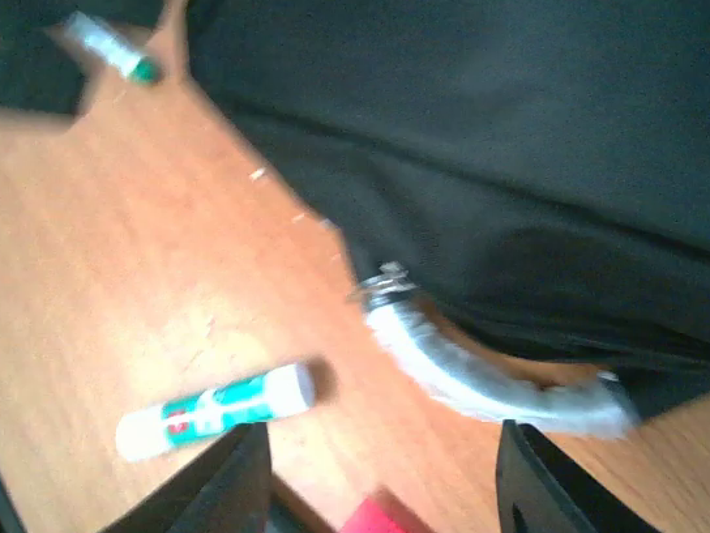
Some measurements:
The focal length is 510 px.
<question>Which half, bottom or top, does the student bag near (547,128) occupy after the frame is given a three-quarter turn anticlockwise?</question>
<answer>bottom</answer>
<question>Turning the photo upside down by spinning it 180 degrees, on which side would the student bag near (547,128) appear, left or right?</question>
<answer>left</answer>
